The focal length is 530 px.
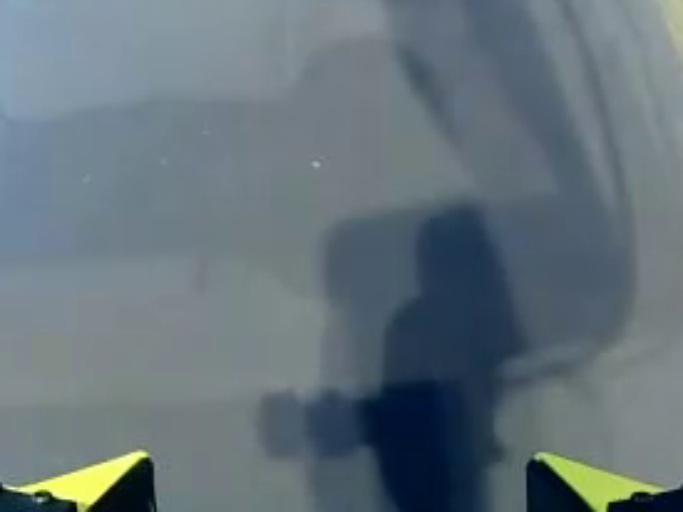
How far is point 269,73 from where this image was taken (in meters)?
0.351

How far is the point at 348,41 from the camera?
350mm

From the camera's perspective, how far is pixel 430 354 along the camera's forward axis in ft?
1.002

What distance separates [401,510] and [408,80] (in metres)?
0.276

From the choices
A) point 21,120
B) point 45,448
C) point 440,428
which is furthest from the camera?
point 21,120

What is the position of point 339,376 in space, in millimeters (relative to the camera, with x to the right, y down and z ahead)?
(-2, 72, 309)

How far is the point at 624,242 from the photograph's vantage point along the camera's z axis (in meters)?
0.304

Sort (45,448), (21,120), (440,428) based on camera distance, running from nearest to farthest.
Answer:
(440,428), (45,448), (21,120)

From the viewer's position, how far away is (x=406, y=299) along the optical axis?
0.313 m

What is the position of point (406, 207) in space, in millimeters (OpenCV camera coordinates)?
(40, -30, 323)

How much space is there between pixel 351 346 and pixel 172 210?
0.150 metres

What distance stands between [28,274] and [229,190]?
0.564ft

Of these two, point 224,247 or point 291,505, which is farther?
point 224,247

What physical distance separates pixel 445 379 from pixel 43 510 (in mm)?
262

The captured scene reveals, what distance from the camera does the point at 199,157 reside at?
1.132ft

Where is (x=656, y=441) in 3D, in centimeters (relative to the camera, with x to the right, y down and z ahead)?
(20.2, 11.8, 27.8)

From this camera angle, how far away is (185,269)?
33.2 cm

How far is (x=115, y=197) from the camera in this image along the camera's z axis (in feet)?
1.141

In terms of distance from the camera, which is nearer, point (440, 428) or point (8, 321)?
point (440, 428)

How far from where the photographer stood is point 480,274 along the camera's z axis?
12.24 inches

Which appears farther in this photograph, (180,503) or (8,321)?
(8,321)

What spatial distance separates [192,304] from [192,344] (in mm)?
25

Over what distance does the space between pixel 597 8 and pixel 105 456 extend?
0.483m
